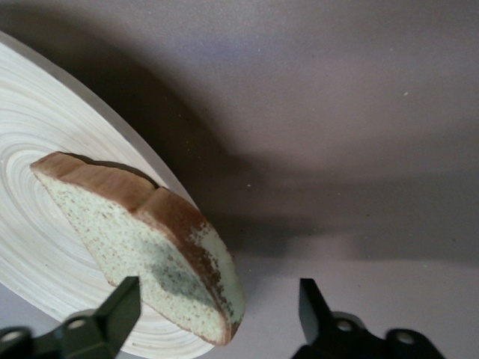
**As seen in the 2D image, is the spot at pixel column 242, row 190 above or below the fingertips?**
above

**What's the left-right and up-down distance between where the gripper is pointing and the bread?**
3.5 centimetres to the left and 4.2 centimetres up

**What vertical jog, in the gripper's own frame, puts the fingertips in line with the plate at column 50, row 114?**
9.7 centimetres up

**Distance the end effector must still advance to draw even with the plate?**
roughly 0.6 centimetres

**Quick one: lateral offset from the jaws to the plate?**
9.4 centimetres to the left

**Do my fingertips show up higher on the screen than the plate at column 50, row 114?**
no

